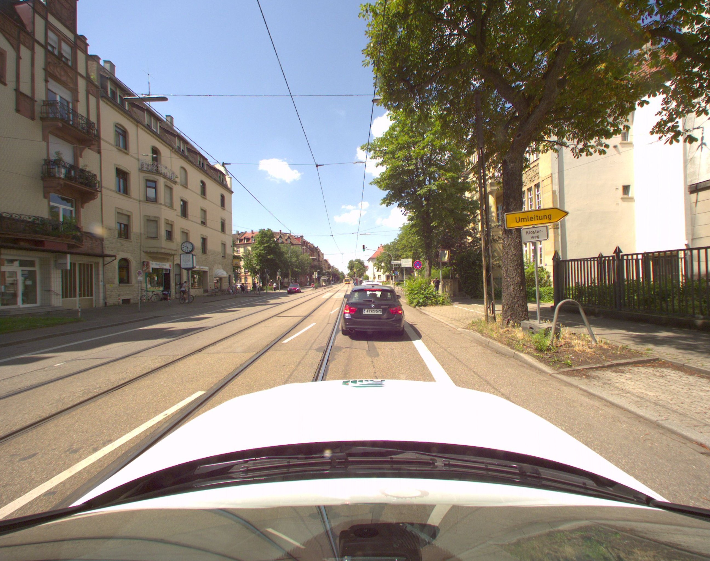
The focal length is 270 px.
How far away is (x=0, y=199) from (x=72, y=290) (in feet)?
19.3

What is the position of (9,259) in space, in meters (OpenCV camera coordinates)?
(-18.76, -1.01, 14.22)

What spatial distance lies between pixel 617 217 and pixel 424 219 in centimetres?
1440

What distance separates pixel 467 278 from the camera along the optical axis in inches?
709

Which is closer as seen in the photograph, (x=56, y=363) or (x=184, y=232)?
(x=56, y=363)

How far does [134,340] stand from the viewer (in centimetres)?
774

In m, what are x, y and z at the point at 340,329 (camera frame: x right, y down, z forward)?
(-0.64, 1.60, 8.56)

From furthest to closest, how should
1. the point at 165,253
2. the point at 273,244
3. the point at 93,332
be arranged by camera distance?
the point at 273,244 > the point at 165,253 > the point at 93,332

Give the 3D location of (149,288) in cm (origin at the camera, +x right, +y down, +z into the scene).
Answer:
(-1833, 85, 2316)

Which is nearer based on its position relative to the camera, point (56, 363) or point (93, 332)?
point (56, 363)

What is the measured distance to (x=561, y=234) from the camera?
18.4 meters

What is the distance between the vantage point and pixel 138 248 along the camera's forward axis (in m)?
22.2

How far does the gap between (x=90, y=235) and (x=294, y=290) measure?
23.6m

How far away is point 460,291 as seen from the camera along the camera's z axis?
21.5m

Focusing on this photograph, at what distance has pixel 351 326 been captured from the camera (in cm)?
678

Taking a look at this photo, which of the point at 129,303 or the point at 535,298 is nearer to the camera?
the point at 535,298

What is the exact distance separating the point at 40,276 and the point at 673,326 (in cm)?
2831

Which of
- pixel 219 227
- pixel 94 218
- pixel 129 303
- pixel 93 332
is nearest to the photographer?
pixel 93 332

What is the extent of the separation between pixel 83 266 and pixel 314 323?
19.0 meters

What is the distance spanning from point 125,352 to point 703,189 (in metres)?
20.6

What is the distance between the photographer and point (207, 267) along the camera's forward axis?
3301 cm

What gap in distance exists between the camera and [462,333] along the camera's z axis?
8043 millimetres

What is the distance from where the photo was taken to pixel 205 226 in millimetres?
32778
